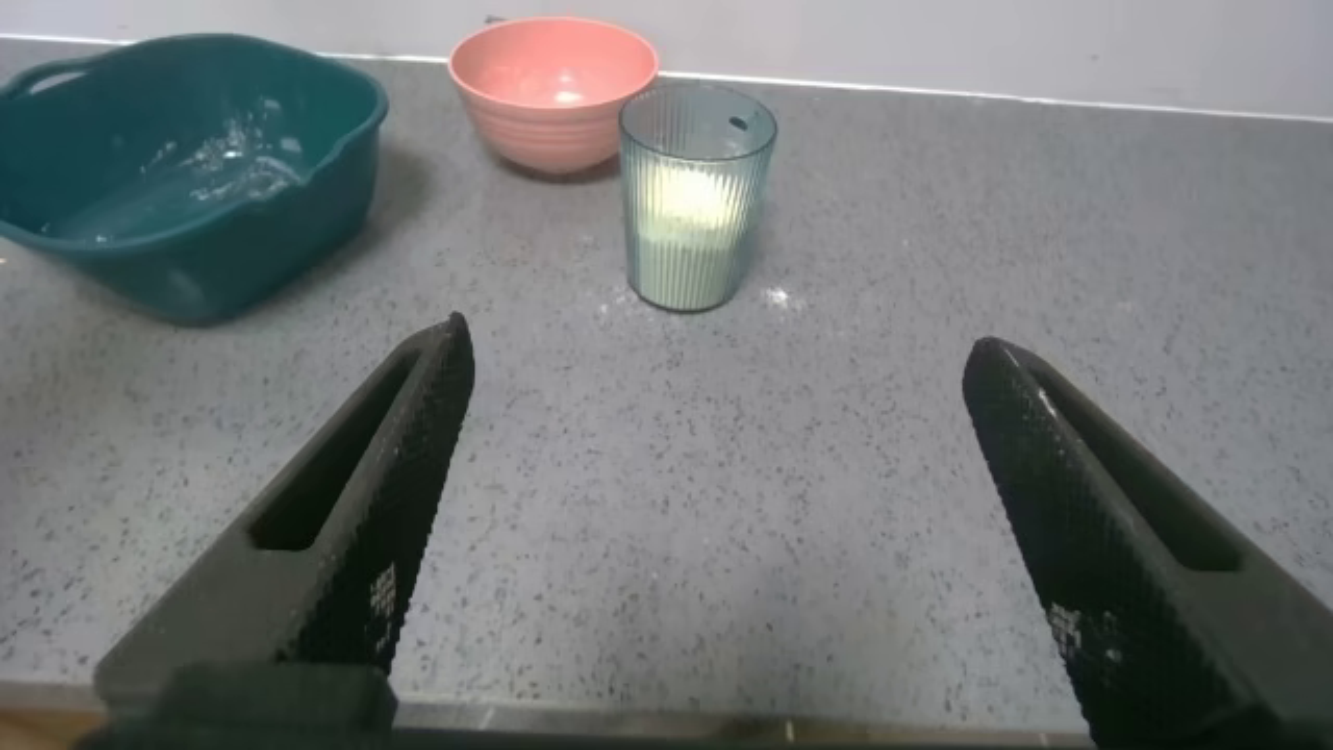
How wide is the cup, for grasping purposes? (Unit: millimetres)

76

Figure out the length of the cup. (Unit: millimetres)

129

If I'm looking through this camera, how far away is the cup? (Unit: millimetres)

348

